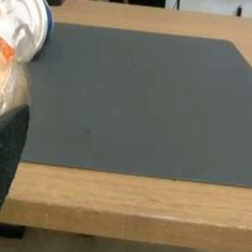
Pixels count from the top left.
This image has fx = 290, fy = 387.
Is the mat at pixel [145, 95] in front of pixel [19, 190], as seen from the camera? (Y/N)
N.
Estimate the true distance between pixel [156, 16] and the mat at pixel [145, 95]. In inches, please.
14.7 in.
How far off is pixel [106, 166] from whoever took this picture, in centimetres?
24.3 cm.
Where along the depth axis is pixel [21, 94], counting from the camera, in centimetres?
29.1 cm.
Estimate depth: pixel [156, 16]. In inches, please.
26.6 in.
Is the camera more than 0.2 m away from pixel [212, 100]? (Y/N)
Y.
